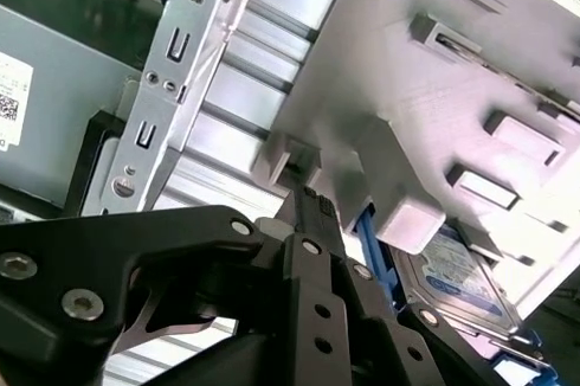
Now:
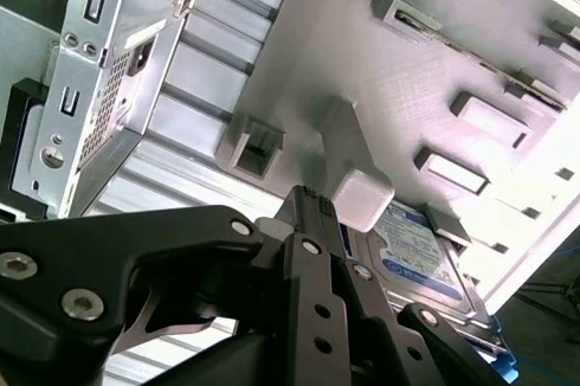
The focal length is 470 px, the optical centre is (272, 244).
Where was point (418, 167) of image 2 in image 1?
[451, 183]
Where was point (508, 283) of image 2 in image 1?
[534, 294]
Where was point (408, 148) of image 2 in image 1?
[442, 165]
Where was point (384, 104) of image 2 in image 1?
[419, 122]
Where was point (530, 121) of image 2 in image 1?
[562, 139]
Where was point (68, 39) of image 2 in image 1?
[149, 77]
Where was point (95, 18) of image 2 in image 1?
[177, 57]
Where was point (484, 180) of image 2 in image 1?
[515, 196]
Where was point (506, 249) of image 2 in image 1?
[532, 261]
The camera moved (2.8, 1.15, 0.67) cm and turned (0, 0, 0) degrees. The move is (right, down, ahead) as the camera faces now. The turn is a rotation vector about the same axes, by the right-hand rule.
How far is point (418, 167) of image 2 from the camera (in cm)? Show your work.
In image 1: (451, 183)
Lens distortion: small
Without the rotation = (451, 183) rotated by (0, 0, 0) degrees = (451, 183)
Parallax in x = 451 - 418 = 33 px
Pixels from centre = 451 - 272 = 179 px
Depth = (focal length × move right - pixels from centre × move ahead) / parallax = (470 × 2.8 - 179 × 0.67) / 33 = (1316 - 119.93) / 33 = 1196.07 / 33 = 36.2 cm
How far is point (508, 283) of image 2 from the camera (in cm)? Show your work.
In image 1: (534, 294)
Lens distortion: small
Without the rotation = (534, 294) rotated by (0, 0, 0) degrees = (534, 294)
Parallax in x = 534 - 508 = 26 px
Pixels from centre = 534 - 272 = 262 px
Depth = (focal length × move right - pixels from centre × move ahead) / parallax = (470 × 2.8 - 262 × 0.67) / 26 = (1316 - 175.54) / 26 = 1140.46 / 26 = 43.9 cm
